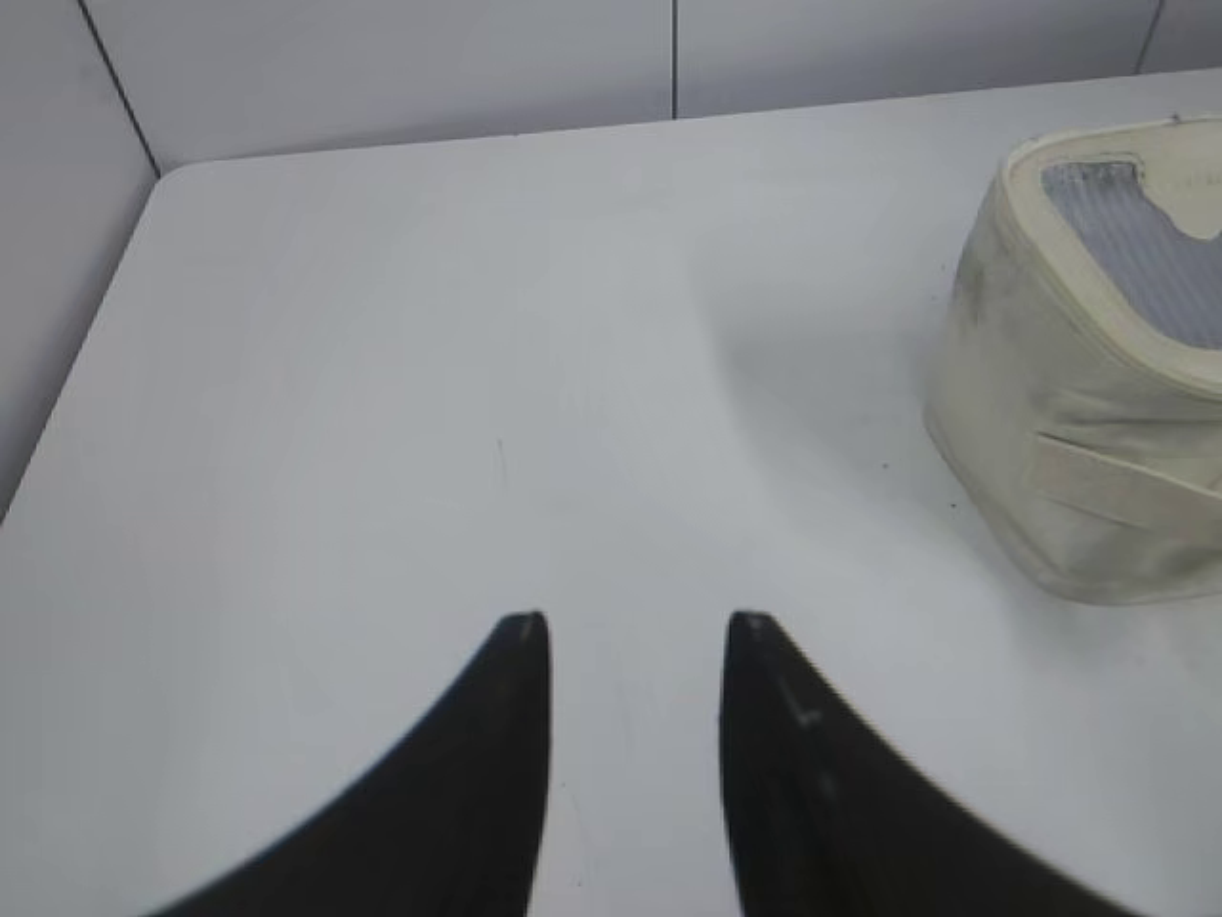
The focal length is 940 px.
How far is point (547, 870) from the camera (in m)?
0.344
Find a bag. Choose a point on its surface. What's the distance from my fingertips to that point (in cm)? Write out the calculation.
Where the fingertips would meet: pixel (632, 704), depth ~ 12.0 cm
Bag: pixel (1087, 383), depth ~ 33.0 cm
Ahead = object depth - fingertip depth = 33.0 - 12.0 = 21.0 cm
Right of the fingertips ~ 16.3 cm
Down from the fingertips ~ -5.1 cm
Total distance = sqrt(ahead**2 + right**2 + down**2) = sqrt(21.0**2 + 16.3**2 + (-5.1)**2) = 27.1 cm
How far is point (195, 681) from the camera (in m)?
0.403
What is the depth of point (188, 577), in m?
0.439
